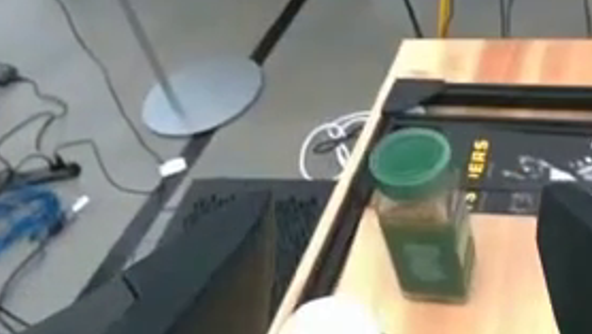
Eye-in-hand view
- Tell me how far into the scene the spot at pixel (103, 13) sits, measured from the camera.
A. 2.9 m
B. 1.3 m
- A
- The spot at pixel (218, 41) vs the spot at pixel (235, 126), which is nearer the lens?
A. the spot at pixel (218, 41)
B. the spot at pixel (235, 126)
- B
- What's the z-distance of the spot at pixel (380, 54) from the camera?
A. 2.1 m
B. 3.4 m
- A
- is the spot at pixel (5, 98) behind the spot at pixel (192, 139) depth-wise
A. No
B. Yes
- B
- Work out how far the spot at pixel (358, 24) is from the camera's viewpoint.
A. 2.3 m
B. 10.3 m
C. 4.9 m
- A
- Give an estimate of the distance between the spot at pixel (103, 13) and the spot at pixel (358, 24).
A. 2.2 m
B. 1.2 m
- B
